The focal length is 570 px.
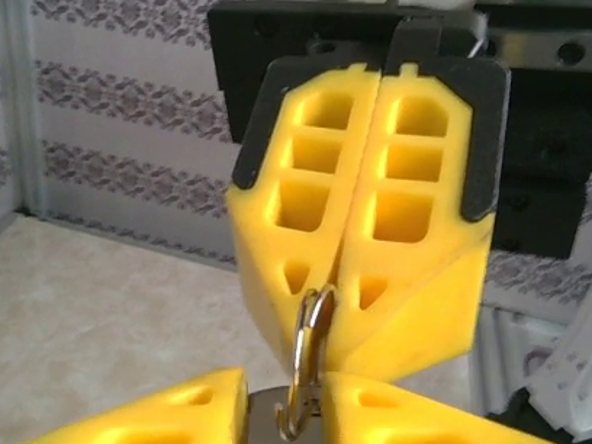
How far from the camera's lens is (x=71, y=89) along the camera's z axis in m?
0.843

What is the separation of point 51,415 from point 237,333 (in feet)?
0.793

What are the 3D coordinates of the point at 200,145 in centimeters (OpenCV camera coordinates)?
(-14.2, -11.4, 84.7)

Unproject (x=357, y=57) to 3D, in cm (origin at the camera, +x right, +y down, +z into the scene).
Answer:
(1.4, -3.8, 12.9)

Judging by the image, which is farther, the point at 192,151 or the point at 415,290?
the point at 192,151

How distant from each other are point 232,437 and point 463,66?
8.8 cm

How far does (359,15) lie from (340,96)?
0.028m

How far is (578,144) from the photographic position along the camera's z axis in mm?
145

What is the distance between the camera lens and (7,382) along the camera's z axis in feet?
2.101

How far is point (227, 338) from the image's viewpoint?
746 mm

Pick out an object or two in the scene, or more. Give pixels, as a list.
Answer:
- keyring [308,356]

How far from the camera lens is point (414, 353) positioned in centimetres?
10.8

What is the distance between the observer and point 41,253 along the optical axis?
0.832 m

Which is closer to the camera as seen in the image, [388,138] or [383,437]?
[383,437]

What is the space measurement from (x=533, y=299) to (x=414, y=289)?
83.1 centimetres

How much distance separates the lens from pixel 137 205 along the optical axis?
3.045ft

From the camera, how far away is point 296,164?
120 millimetres

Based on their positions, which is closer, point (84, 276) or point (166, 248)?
point (84, 276)
